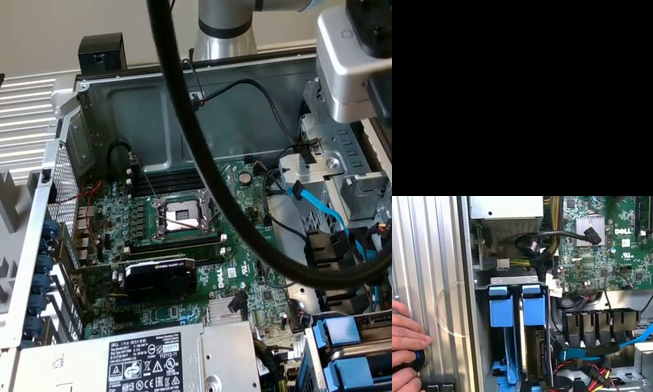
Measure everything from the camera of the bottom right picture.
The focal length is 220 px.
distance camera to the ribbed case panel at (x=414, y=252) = 36.6 cm
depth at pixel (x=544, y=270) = 30.2 cm
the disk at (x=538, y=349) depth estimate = 22.1 cm
